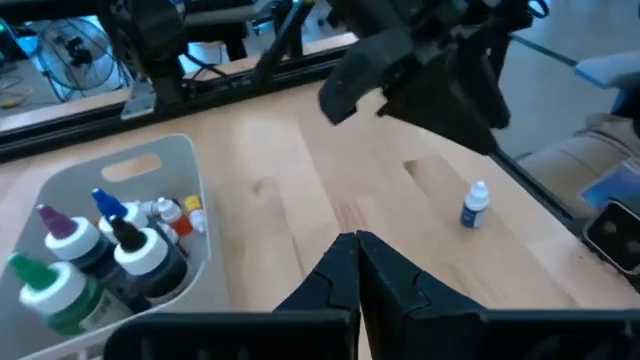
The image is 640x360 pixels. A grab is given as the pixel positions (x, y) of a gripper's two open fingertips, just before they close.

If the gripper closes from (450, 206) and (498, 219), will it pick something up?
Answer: Yes

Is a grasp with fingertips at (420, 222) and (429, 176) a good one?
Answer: No

